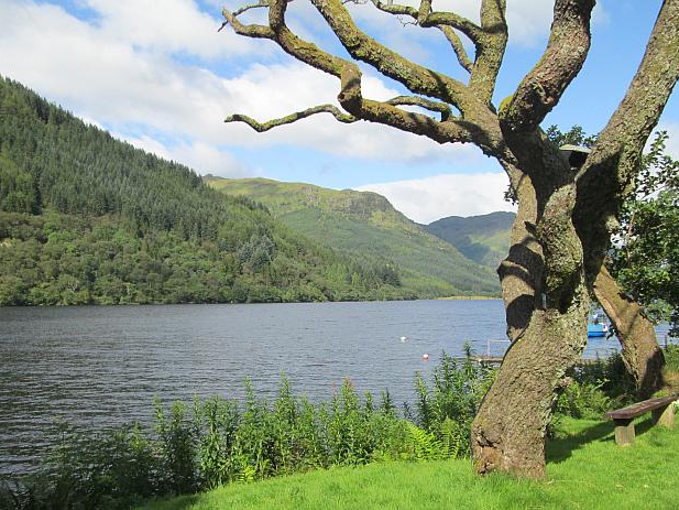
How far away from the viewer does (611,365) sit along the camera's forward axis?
55.0 feet

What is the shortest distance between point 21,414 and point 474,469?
2677cm

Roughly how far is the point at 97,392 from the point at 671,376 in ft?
96.6

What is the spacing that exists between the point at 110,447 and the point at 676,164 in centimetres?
1686

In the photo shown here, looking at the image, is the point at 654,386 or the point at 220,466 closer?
the point at 220,466

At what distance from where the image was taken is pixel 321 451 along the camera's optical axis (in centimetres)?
1152

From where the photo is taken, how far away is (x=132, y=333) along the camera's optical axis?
235 feet

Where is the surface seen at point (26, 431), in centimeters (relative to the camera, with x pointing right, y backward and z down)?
(-1331, -2411, 750)

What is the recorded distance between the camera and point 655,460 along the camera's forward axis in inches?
320

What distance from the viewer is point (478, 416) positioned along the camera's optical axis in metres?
7.28

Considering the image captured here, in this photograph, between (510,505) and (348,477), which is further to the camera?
(348,477)

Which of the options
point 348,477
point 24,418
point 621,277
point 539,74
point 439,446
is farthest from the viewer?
point 24,418

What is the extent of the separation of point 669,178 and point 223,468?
48.7ft

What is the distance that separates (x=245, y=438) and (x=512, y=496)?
6.44 metres

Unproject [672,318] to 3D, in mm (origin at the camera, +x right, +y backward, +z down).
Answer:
(11209, -19005, 2147)

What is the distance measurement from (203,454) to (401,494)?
17.1 feet

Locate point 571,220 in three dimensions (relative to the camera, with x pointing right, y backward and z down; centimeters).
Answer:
(268, -652, -39)

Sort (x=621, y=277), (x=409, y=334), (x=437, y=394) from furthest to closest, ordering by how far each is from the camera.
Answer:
(x=409, y=334)
(x=621, y=277)
(x=437, y=394)

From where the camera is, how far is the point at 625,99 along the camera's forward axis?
6.59 meters

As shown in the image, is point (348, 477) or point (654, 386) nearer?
point (348, 477)

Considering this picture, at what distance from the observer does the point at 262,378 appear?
3688 centimetres

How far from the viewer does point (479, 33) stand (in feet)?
28.9

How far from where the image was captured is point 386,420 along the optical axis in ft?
39.2
